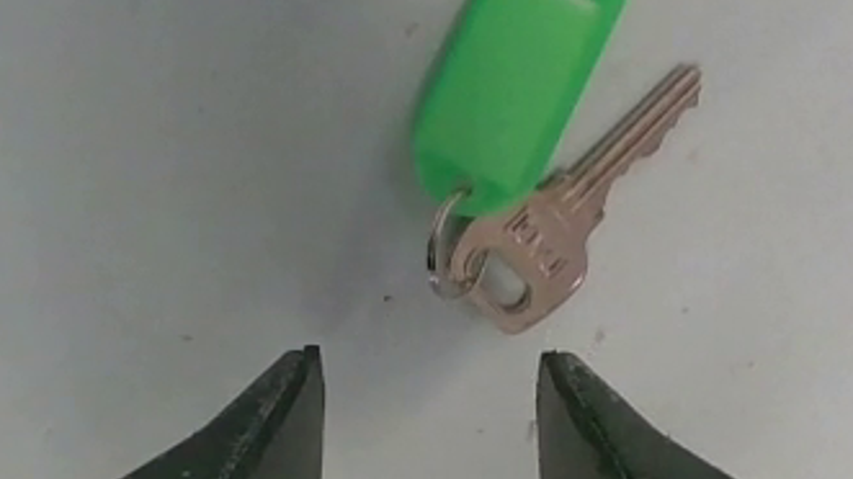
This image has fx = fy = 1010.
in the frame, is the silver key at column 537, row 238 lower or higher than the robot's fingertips Higher.
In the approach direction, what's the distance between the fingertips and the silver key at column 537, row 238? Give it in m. Approximately 0.027 metres.
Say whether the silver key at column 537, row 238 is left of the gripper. No
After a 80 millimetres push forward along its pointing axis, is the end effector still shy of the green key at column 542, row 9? No
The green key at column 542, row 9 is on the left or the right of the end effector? right
